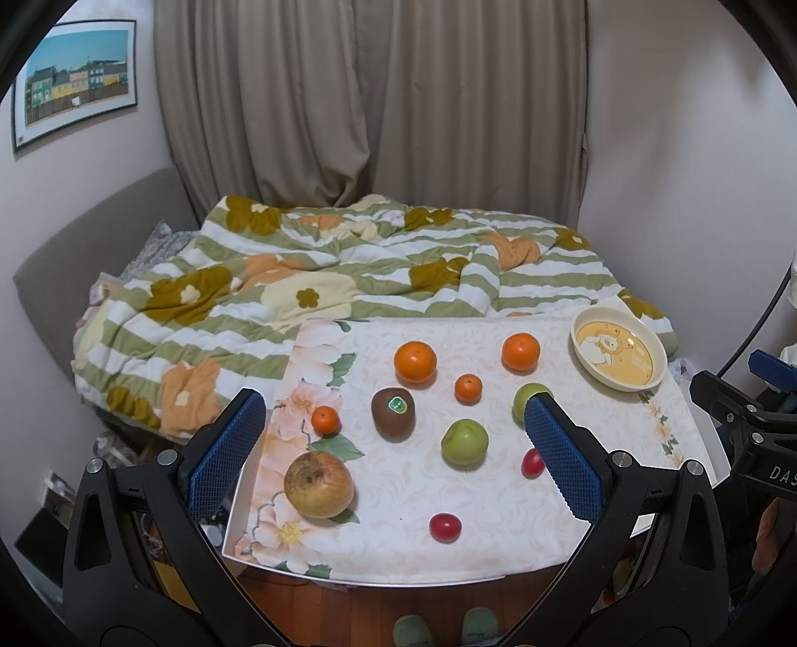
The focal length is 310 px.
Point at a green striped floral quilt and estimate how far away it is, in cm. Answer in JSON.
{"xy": [324, 279], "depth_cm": 88.2}
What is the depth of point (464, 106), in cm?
119.5
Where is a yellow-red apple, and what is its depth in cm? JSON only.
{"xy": [319, 484], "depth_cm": 24.6}
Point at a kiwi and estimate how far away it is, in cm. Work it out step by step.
Position in the image: (393, 414)
Endpoints: (372, 418), (415, 412)
Apparent span = sqrt((415 - 372)^2 + (418 - 412)^2) = 43 px
Physical span ≈ 5.0 cm
Depth = focal length * physical span / apparent span = 310 * 5.0 / 43 = 36.0 cm
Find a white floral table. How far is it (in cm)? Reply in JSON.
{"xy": [448, 548], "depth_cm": 23.5}
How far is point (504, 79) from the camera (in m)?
1.09
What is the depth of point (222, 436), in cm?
7.7
